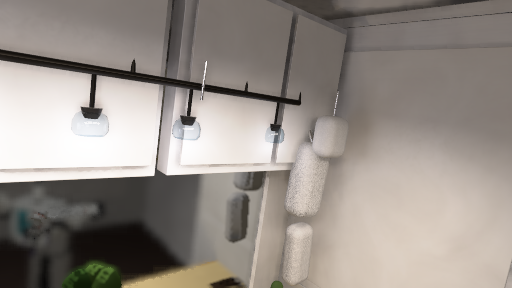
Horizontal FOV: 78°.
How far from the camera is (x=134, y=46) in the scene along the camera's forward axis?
1078 mm

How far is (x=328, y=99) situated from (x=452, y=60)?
617 millimetres

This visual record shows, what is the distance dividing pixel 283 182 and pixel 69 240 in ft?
4.118

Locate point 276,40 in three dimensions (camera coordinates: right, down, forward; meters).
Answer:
(0.095, -0.481, 1.477)

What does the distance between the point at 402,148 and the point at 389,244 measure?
50.0cm

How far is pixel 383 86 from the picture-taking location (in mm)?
1685

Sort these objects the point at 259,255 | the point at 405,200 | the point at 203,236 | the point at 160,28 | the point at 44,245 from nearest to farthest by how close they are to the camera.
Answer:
the point at 160,28
the point at 44,245
the point at 405,200
the point at 203,236
the point at 259,255

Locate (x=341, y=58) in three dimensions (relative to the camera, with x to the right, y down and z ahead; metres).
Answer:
(0.488, -0.488, 1.814)

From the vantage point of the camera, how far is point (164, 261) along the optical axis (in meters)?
1.565

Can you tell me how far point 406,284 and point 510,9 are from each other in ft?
4.289

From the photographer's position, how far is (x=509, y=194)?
127.5 cm

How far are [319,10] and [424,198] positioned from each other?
1.194 meters

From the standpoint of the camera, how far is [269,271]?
7.172 feet

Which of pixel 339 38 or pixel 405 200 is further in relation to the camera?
pixel 339 38

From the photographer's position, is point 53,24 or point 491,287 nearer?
point 53,24

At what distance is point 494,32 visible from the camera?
133.6 cm

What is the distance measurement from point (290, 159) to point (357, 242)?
0.611m

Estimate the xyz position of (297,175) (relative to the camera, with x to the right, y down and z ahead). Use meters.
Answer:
(0.222, 0.169, 1.702)

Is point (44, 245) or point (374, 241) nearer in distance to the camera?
point (44, 245)

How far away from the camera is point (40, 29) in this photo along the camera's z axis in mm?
906

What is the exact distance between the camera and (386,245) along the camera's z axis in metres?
1.653

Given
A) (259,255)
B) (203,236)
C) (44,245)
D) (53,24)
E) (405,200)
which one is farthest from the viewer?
(259,255)

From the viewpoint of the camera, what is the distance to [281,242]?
2.210 m
